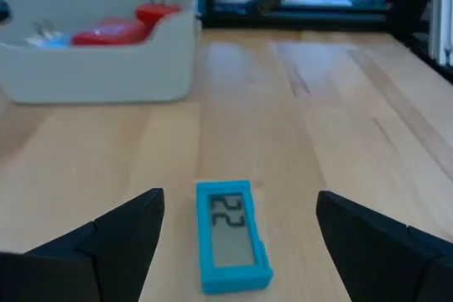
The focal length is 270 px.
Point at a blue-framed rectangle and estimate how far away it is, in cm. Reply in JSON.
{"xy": [225, 279], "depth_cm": 13.0}
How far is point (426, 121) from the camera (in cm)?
25.4
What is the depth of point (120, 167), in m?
0.203
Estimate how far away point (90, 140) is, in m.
0.224
